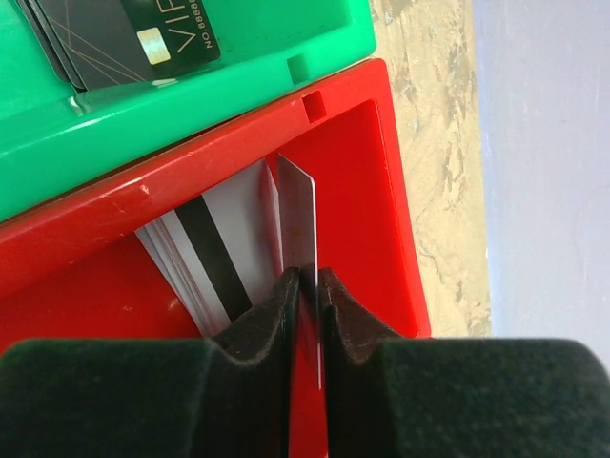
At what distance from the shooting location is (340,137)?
0.128 meters

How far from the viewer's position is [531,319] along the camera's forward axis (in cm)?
42.8

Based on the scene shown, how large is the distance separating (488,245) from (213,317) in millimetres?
340

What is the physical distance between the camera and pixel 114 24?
0.120 m

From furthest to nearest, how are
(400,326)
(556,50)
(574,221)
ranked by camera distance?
(574,221) → (556,50) → (400,326)

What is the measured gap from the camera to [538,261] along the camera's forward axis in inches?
15.25

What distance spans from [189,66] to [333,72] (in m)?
0.065

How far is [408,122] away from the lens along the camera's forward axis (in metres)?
0.267

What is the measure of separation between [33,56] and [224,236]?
86mm

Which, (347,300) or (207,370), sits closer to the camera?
(207,370)

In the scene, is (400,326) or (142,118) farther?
(400,326)

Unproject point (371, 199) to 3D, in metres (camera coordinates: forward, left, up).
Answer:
(0.136, -0.022, 0.012)

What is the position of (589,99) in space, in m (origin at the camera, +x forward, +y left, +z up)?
(0.293, -0.220, 0.106)

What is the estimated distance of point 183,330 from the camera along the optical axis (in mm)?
163

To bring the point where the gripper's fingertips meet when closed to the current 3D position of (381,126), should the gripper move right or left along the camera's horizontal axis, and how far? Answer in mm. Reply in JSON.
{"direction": "right", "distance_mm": 23}

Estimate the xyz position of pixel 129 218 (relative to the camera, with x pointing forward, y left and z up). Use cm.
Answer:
(6.9, 3.4, 0.3)

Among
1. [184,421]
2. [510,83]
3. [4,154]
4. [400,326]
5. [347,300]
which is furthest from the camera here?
[510,83]

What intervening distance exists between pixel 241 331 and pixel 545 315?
43.7cm

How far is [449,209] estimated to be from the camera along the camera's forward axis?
331mm

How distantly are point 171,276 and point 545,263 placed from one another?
0.379 m

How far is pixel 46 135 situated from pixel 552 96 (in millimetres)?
362

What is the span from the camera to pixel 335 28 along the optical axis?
10.5 cm

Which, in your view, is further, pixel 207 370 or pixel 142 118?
pixel 142 118

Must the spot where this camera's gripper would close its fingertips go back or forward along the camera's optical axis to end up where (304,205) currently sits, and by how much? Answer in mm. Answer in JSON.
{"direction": "back", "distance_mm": 31}

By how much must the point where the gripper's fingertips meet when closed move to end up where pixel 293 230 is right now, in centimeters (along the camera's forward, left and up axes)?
(-1.4, 0.5, 1.7)

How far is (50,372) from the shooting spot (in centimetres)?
3.3

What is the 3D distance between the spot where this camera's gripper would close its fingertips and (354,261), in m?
0.024
